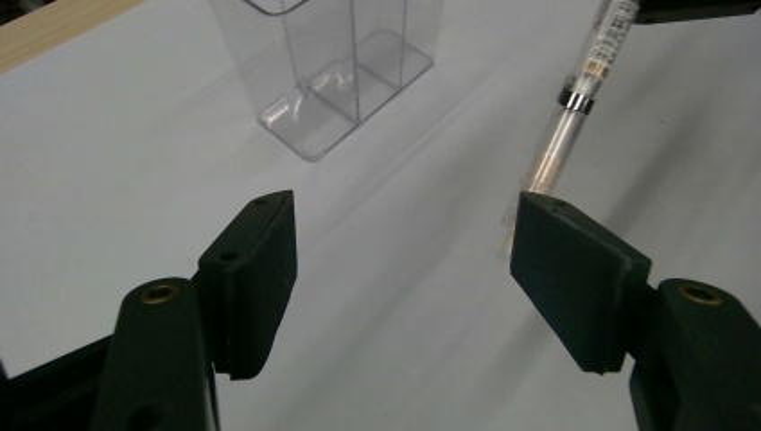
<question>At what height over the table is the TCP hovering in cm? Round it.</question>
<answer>About 10 centimetres</answer>
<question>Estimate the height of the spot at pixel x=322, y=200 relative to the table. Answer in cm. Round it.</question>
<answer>About 0 centimetres</answer>
